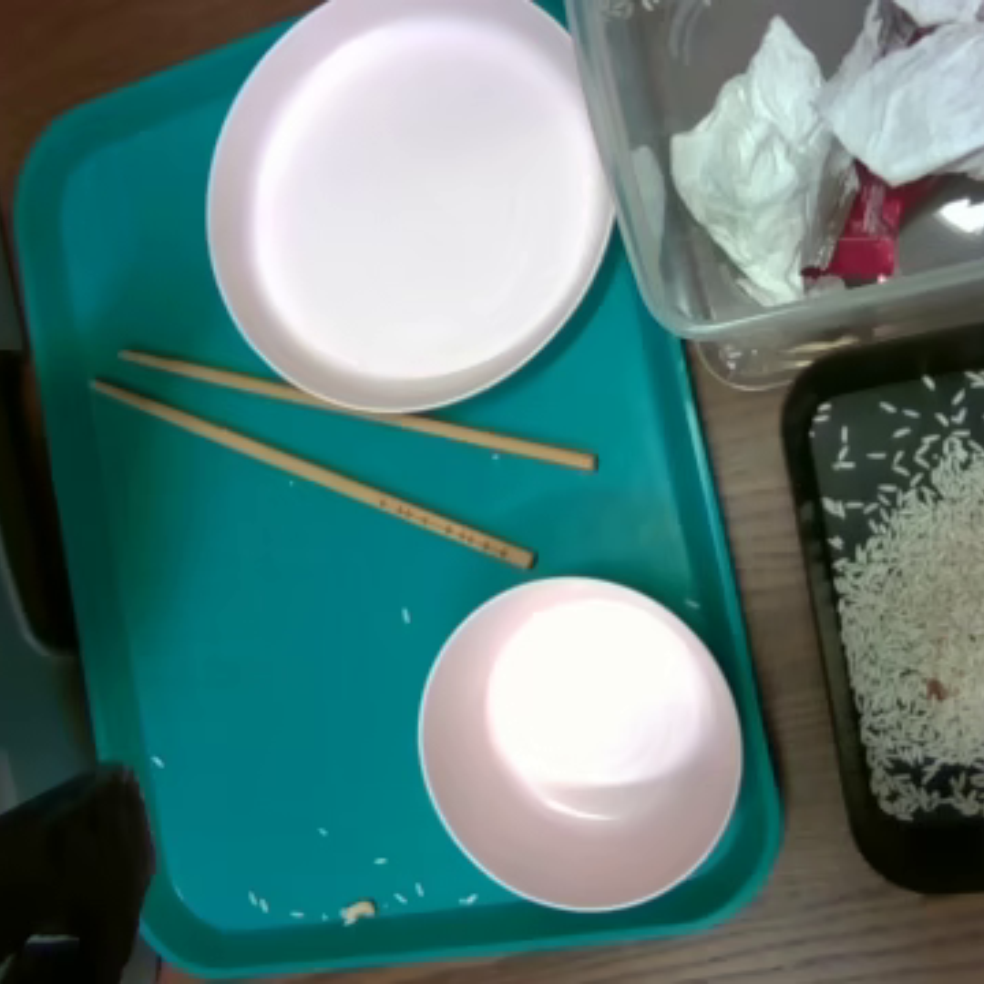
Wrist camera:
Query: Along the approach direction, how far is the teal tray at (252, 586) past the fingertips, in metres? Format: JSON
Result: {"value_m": 0.277}
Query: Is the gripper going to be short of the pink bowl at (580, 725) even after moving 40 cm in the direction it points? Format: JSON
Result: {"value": false}
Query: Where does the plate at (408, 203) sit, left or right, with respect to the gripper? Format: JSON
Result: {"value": "left"}
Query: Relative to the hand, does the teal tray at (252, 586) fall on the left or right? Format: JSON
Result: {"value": "left"}
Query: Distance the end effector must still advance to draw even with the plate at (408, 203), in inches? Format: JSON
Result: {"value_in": 13.0}
